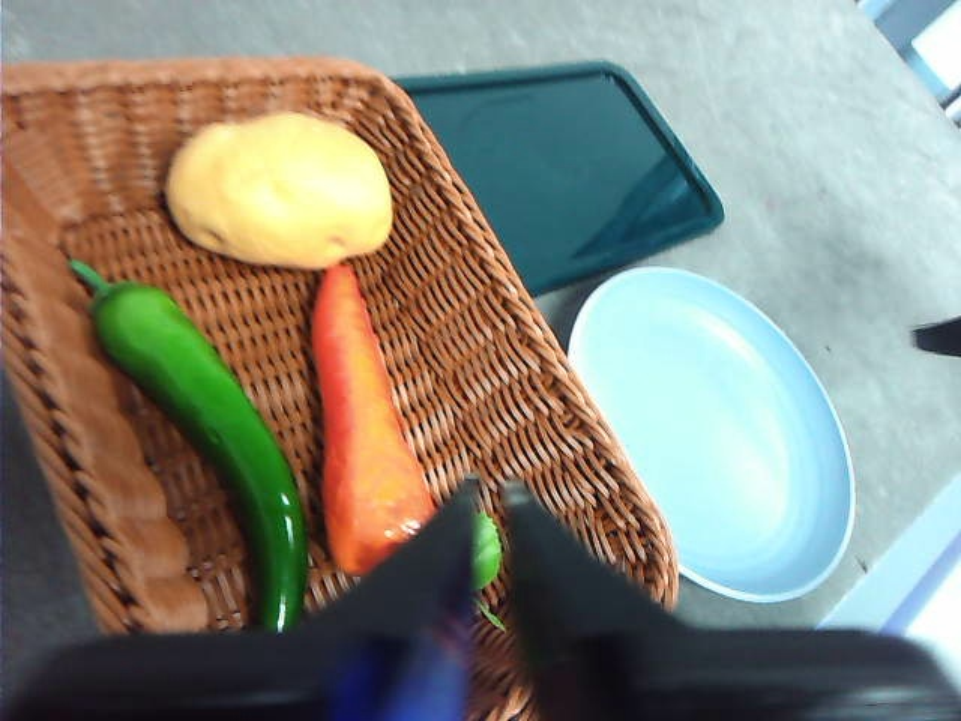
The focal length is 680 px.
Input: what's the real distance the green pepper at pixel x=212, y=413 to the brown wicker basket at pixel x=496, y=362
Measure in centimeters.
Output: Roughly 12.3 centimeters in a straight line.
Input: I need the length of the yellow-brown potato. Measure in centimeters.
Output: 9.1 centimeters.
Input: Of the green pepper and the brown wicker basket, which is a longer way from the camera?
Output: The farther one is the brown wicker basket.
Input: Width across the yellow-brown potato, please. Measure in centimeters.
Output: I'd put it at 6.5 centimeters.
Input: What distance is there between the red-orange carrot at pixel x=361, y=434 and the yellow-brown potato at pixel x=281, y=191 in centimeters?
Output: My estimate is 10.4 centimeters.
